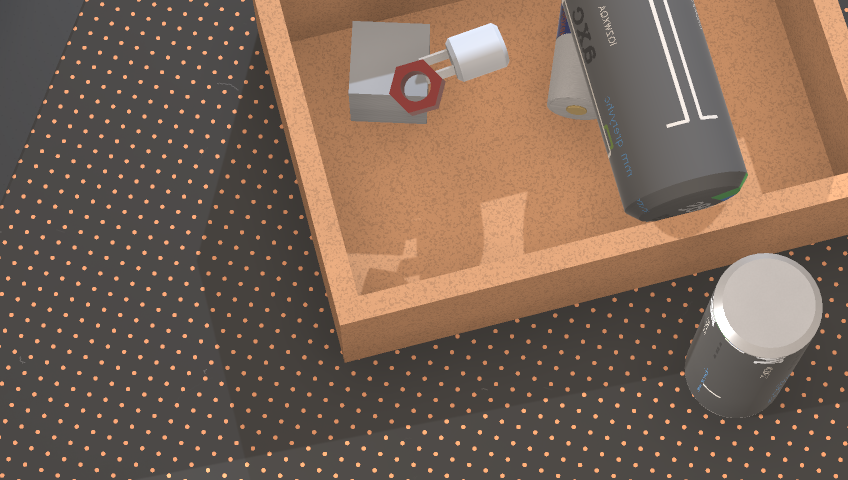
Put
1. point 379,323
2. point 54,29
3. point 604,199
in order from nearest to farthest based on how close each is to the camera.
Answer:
point 379,323 → point 604,199 → point 54,29

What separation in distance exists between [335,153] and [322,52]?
0.200 feet

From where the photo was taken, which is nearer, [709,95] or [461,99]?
[709,95]

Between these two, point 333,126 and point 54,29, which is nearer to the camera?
point 333,126

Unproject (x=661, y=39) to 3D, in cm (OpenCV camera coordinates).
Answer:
(12.3, -10.4, 118.5)

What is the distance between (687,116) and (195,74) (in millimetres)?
286

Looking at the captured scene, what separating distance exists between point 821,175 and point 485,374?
218mm

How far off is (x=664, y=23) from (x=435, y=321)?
19.6 centimetres

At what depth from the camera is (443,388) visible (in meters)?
1.227

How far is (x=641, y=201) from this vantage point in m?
1.183

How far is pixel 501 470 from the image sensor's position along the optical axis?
121.4 cm

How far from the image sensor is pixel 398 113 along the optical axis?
125.6 centimetres

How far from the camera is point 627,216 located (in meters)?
1.254

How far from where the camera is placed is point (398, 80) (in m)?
1.210

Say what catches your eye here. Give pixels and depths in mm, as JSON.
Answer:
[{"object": "plug", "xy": [471, 54], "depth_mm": 1217}, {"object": "nut", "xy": [403, 78], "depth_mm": 1212}]

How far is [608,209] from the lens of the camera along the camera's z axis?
125.5cm

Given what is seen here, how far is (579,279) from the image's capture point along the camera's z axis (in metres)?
1.197

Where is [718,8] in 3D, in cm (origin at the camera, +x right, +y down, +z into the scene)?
(16.7, -13.1, 129.2)
